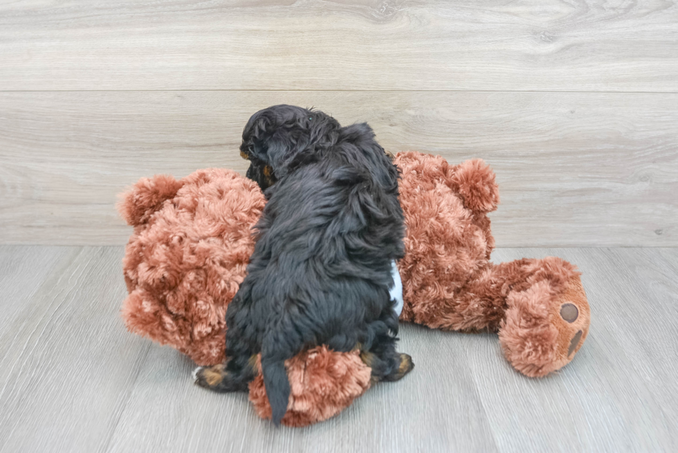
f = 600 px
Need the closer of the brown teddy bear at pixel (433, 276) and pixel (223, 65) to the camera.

The brown teddy bear at pixel (433, 276) is nearer.

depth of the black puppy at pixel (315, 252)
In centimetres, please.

It's roughly 50.2 cm from the lens.

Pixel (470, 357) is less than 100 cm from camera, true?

Yes.

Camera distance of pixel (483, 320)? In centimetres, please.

The depth is 62.3 cm.

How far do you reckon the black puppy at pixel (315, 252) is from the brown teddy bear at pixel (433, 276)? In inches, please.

Straight line: 6.3 in.

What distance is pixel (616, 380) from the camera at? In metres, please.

Estimated at 0.577 m.

